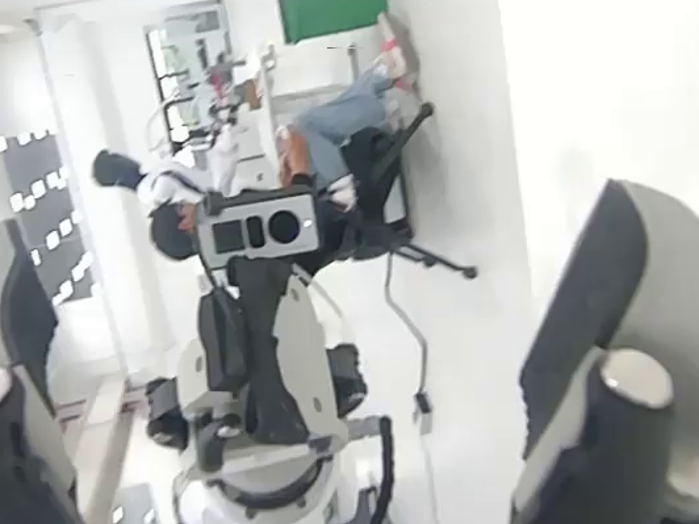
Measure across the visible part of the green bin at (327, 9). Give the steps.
Physical size ≈ 47.8 cm
Opposite edges: (281, 17), (385, 5)
Size in pixels = √((385 - 281)² + (17 - 5)²) = 105 px
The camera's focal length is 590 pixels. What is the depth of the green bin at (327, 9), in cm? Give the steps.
Distance = focal length · physical size / size in pixels = 590 · 47.8 / 105 = 268.6 cm
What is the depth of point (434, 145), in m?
2.465
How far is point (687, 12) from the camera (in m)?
0.254
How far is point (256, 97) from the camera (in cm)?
285.0
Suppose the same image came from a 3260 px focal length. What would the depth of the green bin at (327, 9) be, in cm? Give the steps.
Distance = focal length · physical size / size in pixels = 3260 · 47.8 / 105 = 1484.1 cm
